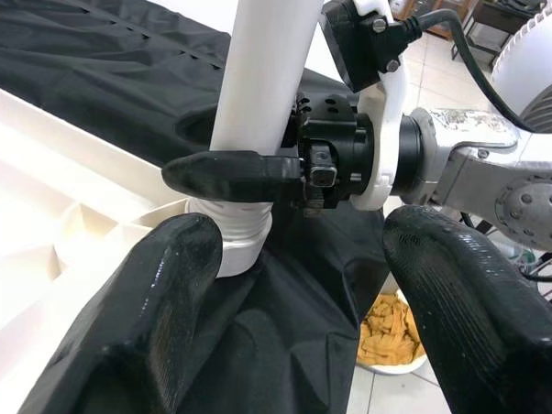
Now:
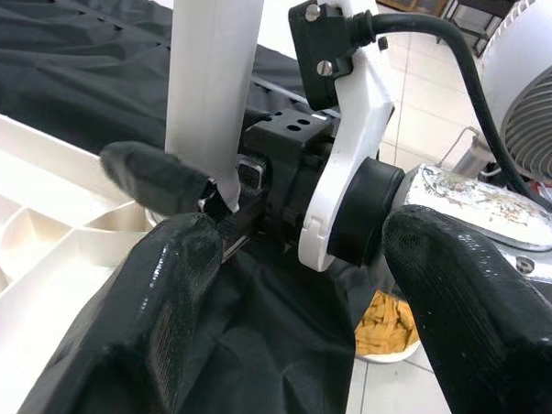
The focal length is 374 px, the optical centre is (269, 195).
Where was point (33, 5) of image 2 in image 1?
[69, 15]
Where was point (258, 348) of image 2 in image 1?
[269, 328]
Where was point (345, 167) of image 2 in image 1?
moved
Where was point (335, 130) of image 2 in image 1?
moved
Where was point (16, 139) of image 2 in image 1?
[55, 133]
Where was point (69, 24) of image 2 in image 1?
[101, 32]
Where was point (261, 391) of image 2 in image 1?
[271, 365]
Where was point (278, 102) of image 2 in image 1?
hidden
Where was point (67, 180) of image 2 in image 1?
[99, 172]
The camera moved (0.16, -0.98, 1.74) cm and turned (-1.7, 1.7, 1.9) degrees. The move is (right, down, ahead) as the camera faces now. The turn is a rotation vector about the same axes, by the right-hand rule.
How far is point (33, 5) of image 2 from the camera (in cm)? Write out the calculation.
In image 1: (69, 15)
Lens distortion: small
Corrected for the turn = (69, 15) rotated by (1.7, -1.7, -1.9) degrees = (45, 5)
Shift in x = 45 - 33 = 12 px
Pixels from centre = 45 - 269 = -224 px
Depth = (focal length * move right - pixels from centre * move ahead) / shift = (374 * 0.16 - (-224) * 1.74) / 12 = (59.84 - (-389.76)) / 12 = 449.6 / 12 = 37.5 cm
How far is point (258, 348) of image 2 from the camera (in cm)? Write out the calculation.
In image 1: (269, 328)
Lens distortion: small
Corrected for the turn = (269, 328) rotated by (1.7, -1.7, -1.9) degrees = (262, 316)
Shift in y = 316 - 348 = -32 px
Pixels from centre = 316 - 195 = 121 px
Depth = (focal length * move down - pixels from centre * move ahead) / shift = (374 * (-0.98) - 121 * 1.74) / (-32) = (-366.52 - 210.54) / (-32) = -577.06 / (-32) = 18.0 cm
